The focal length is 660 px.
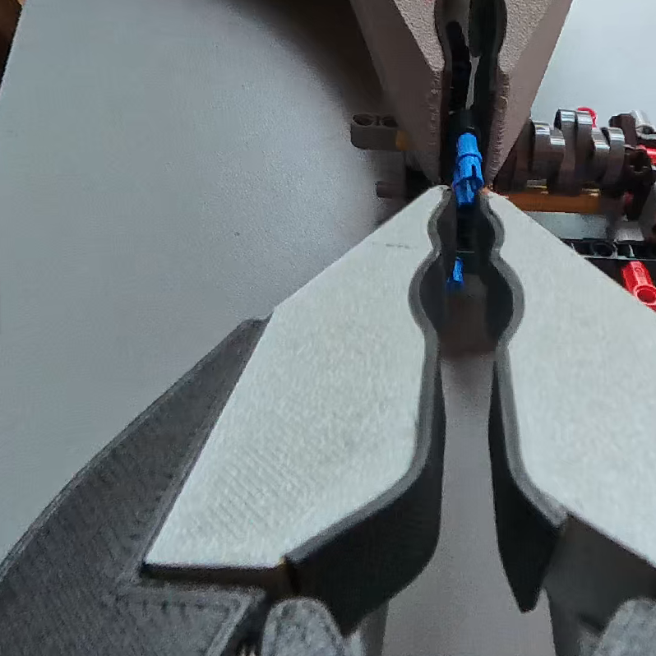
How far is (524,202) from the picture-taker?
0.173 metres

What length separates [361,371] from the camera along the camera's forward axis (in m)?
0.089

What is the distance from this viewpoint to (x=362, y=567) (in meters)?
0.072

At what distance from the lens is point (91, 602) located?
0.070m

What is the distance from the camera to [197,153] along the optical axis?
0.751 feet

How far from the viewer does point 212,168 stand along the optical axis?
22.5 centimetres

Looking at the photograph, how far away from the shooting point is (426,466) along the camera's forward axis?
7.6cm

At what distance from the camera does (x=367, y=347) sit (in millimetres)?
93
